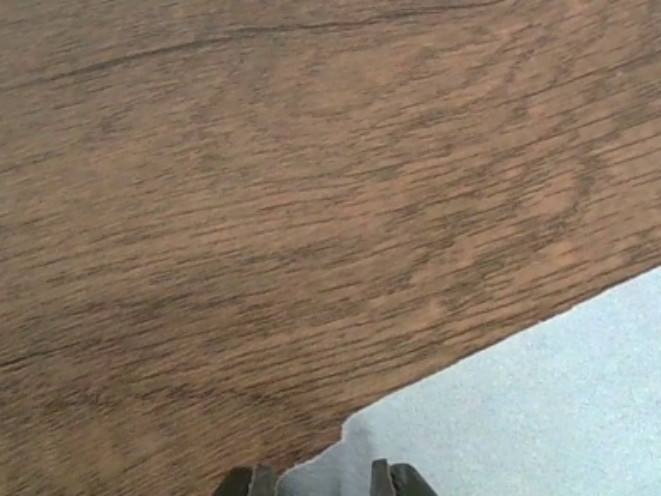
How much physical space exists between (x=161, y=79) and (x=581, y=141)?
74mm

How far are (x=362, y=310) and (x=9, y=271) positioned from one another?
0.182ft

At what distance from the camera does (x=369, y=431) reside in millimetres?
103

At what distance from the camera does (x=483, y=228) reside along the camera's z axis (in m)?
0.113

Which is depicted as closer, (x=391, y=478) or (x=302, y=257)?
(x=391, y=478)

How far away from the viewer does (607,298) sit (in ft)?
0.368

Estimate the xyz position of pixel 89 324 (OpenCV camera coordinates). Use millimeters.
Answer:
(-37, 12, 102)

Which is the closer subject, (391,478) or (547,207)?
(391,478)

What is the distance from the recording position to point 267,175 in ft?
0.366

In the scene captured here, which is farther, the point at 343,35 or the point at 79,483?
the point at 343,35

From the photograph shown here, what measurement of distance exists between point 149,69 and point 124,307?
0.041 m

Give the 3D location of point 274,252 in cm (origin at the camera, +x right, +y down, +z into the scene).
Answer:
(-0.9, 0.1, 10.8)

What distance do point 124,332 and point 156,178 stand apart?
0.026 meters

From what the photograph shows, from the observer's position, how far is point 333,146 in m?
0.114

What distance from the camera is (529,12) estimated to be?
12.5 cm

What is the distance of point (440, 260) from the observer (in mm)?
111

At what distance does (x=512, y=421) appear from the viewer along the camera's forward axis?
105 millimetres

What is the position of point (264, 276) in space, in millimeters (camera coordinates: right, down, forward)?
(-11, 5, 107)

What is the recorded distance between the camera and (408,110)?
0.385 ft

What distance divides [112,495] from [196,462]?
0.013 meters
